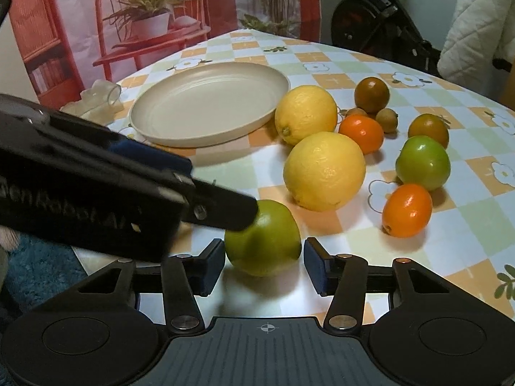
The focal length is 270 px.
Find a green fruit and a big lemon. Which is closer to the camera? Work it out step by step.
Green fruit: pixel (265, 248), depth ≈ 12.7 cm
Big lemon: pixel (323, 172), depth ≈ 17.3 cm
Compare the depths: 12.7 < 17.3
Answer: green fruit
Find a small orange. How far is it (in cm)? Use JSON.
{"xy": [407, 211], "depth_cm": 16.3}
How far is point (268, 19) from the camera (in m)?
0.958
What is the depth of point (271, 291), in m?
0.160
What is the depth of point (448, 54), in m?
0.599
